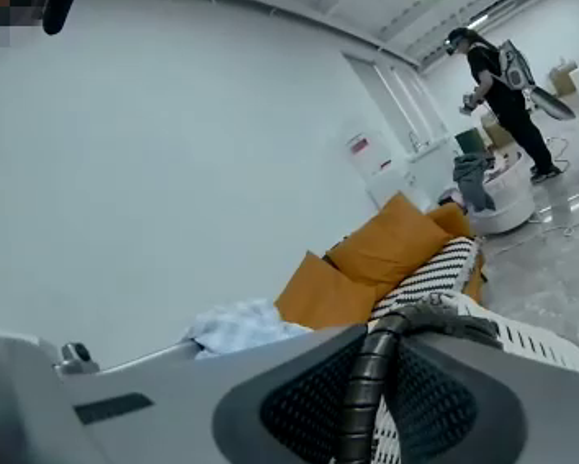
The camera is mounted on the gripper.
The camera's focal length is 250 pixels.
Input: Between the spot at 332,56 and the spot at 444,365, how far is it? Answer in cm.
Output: About 305.7 centimeters.
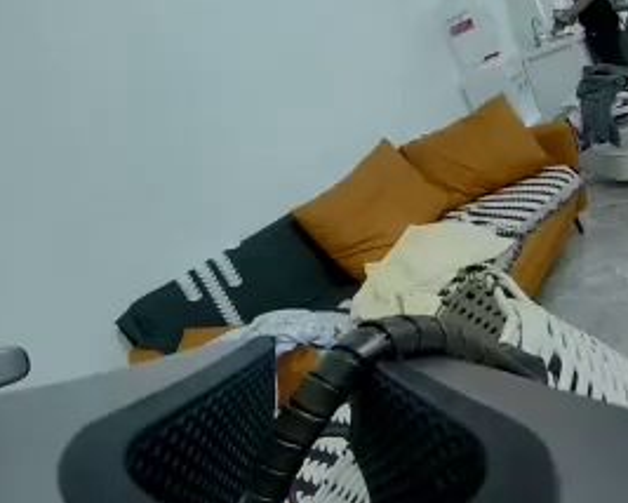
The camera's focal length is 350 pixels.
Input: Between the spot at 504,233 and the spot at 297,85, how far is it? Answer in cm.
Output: About 91.3 centimeters.
